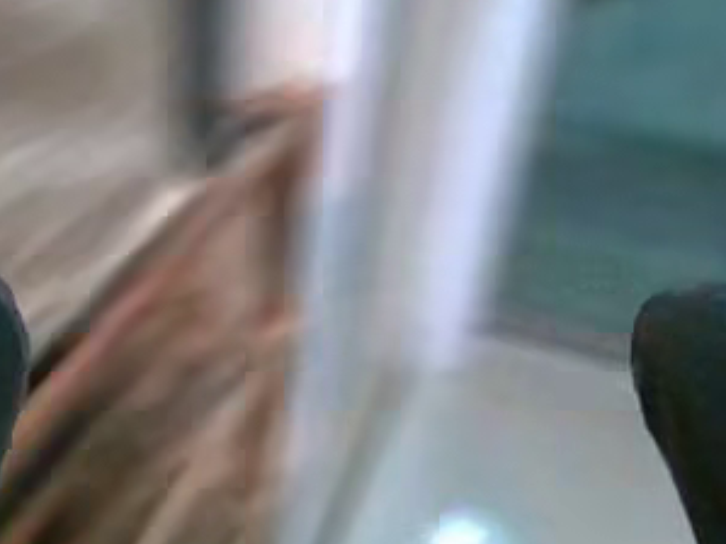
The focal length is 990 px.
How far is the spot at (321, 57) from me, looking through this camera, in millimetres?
634 mm
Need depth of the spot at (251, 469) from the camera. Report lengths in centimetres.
74.0 cm
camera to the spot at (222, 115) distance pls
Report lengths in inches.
17.6 in
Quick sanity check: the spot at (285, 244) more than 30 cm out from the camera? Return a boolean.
true
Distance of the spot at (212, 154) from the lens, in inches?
17.7 in
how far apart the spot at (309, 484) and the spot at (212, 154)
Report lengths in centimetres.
48.7 cm
